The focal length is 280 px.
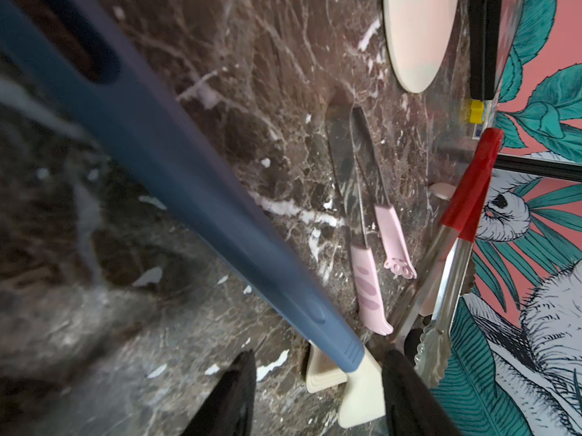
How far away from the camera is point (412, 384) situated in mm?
74

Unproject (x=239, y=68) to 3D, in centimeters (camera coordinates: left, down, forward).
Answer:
(1.7, -4.8, 9.5)

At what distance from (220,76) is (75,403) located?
0.10 m

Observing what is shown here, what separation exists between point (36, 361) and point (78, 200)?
0.130 feet

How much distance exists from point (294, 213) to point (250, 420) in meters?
0.08

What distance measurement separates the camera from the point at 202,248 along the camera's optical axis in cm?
10.4

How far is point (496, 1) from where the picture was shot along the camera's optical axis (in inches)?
9.77

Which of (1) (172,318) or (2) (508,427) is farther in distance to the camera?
(2) (508,427)

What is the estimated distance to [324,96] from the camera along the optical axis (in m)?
0.13

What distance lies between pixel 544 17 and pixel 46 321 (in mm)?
728

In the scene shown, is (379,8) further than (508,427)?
No

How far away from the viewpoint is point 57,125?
0.07 meters

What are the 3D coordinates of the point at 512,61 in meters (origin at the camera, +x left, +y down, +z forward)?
(-0.467, -0.310, 0.529)

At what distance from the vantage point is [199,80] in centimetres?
8.7

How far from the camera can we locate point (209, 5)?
0.271 feet

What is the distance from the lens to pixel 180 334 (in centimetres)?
10.7

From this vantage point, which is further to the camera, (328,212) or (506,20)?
(506,20)

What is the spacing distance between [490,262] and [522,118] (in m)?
0.36

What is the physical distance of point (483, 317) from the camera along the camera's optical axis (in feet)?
2.21

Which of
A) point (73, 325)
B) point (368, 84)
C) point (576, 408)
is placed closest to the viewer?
point (73, 325)

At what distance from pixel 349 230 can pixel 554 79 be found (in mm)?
671

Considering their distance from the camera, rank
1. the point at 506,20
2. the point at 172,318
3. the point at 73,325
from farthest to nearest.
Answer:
the point at 506,20 > the point at 172,318 > the point at 73,325

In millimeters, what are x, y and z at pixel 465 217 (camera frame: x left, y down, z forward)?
(-175, 0, 263)
